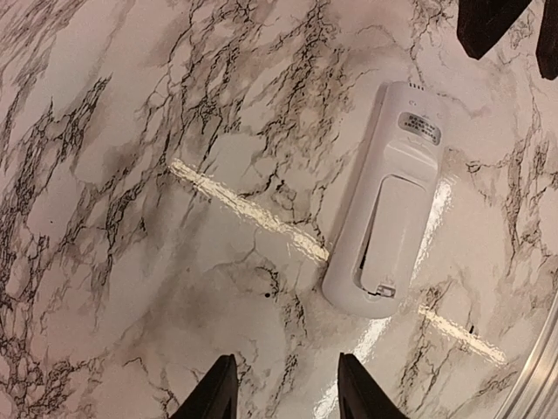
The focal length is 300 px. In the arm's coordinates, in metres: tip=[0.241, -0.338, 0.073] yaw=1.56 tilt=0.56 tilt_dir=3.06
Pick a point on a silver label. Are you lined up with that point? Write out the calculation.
Silver label: pixel (415, 124)
Where the gripper would land: (282, 326)
Error right in the picture ≈ 0.076 m
Error up in the picture ≈ 0.110 m
Picture right, in the arm's axes = (cos(yaw), sin(yaw)) = (cos(1.56), sin(1.56)) = (0.011, 1.000)
Picture up, in the arm's axes = (-sin(yaw), cos(yaw)) = (-1.000, 0.011)
Move = error right × picture right + error up × picture up = 0.076 × (0.011, 1.000) + 0.110 × (-1.000, 0.011) = (-0.109, 0.077) m
Goal = tip + move = (0.241, -0.338) + (-0.109, 0.077) = (0.132, -0.261) m
Distance to move = √((-0.109)² + 0.077²) = 0.133 m
Lined up (within 0.02 m)? 0.133 ≥ 0.02, so no
